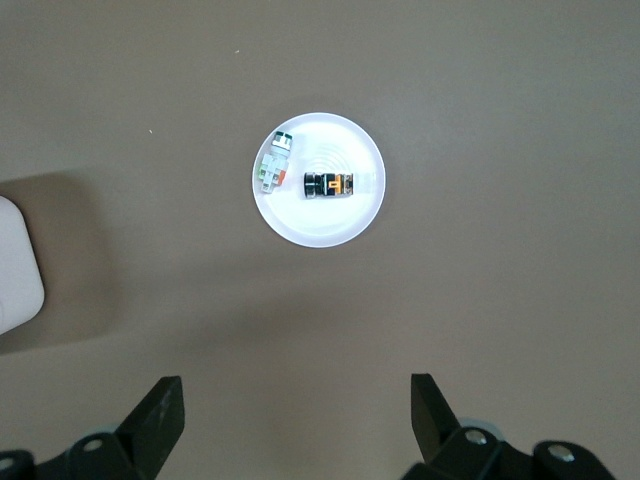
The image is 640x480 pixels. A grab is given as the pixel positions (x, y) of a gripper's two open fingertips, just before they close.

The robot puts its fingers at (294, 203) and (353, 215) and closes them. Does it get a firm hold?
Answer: No

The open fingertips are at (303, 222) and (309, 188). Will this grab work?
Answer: No

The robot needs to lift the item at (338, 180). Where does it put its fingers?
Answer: [[325, 167], [330, 202]]

